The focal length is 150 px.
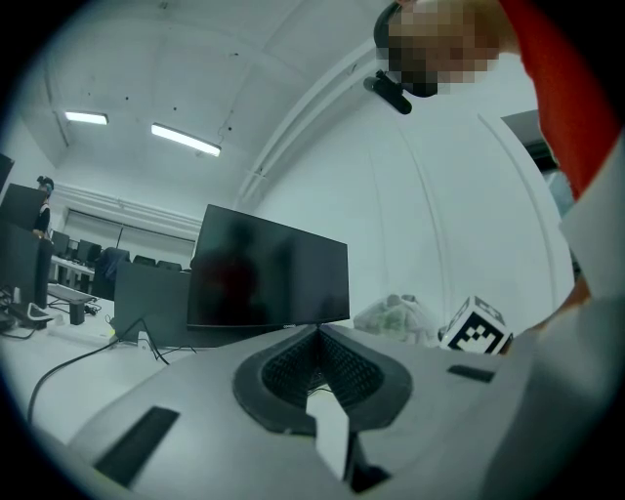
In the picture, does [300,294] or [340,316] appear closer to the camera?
[300,294]

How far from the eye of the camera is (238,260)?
418 mm

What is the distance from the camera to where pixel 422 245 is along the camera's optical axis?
0.643m

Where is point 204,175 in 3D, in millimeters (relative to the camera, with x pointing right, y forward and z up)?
(-2482, 2691, 1694)

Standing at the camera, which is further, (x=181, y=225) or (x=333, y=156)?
(x=181, y=225)

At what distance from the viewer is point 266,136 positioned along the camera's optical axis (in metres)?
2.196

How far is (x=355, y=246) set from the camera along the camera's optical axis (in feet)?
3.163

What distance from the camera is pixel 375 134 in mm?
989

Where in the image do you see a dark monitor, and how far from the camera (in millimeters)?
[270, 284], 463 millimeters

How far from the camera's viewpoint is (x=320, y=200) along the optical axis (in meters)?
1.381

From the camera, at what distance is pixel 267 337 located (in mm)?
85

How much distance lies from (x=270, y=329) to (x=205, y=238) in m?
0.344

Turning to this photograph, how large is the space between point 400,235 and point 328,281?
48.5cm

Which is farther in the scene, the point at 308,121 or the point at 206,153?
the point at 206,153

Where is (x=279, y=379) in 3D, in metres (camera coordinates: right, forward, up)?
(-0.018, 0.063, -0.070)

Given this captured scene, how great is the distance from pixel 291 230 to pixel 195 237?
3982 millimetres

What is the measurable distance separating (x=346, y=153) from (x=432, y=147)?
0.774 metres

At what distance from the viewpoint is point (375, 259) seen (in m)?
0.836
